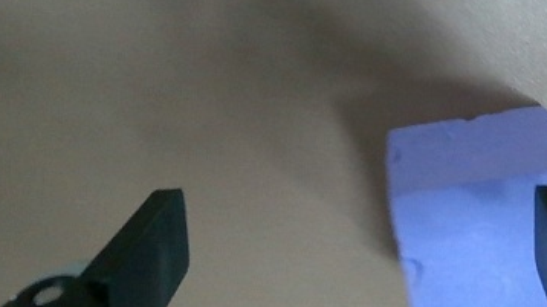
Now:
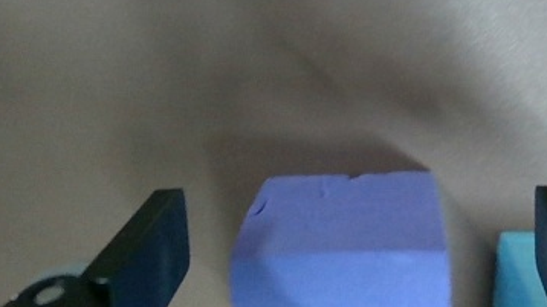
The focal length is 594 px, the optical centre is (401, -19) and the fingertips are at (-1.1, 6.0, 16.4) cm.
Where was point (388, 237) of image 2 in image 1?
[530, 162]
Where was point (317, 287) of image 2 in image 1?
[473, 215]
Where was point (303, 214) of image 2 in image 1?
[440, 154]
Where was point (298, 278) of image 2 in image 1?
[455, 208]
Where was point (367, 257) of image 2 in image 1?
[517, 181]
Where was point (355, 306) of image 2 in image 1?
[511, 226]
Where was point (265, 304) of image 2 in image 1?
[428, 235]
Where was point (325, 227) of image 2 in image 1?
[466, 162]
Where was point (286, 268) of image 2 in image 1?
[443, 200]
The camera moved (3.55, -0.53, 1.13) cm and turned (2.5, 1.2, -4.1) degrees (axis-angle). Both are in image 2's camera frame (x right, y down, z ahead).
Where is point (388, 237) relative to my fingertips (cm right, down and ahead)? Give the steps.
Same point in image 1: (530, 162)
Lens distortion: small
Without the rotation = (530, 162) rotated by (-2.5, -1.2, 4.1) degrees = (505, 198)
Parallax in x = 505 - 388 = 117 px
Pixels from centre = 505 - 401 = 104 px
Depth = (focal length * move right - pixels from centre * move ahead) / parallax = (594 * 3.55 - 104 * 1.13) / 117 = (2108.7 - 117.52) / 117 = 1991.18 / 117 = 17.0 cm
Right of the camera = (x - centre x) * depth / focal length = (388 - 401) * 17.0 / 594 = -0.4 cm
Down from the camera = (y - centre y) * depth / focal length = (237 - (-19)) * 17.0 / 594 = 7.3 cm
From the fingertips = (right, down, depth) - fingertips = (-0.4, 7.3, 17.0) - (-1.1, 6.0, 16.4) = (0.7, 1.3, 0.6) cm
Is that point where the fingertips would close? maybe
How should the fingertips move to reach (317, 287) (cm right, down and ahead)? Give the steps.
Same point in image 1: (473, 215)
Lens distortion: small
Without the rotation = (473, 215) rotated by (-2.5, -1.2, 4.1) degrees = (444, 249)
Parallax in x = 444 - 317 = 127 px
Pixels from centre = 444 - 401 = 43 px
Depth = (focal length * move right - pixels from centre * move ahead) / parallax = (594 * 3.55 - 43 * 1.13) / 127 = (2108.7 - 48.59) / 127 = 2060.11 / 127 = 16.2 cm
Right of the camera: about -2.3 cm
Down from the camera: about 8.5 cm
From the fingertips = (right, down, depth) - fingertips = (-2.3, 8.5, 16.2) - (-1.1, 6.0, 16.4) = (-1.2, 2.5, -0.2) cm
Is that point where the fingertips would close? no
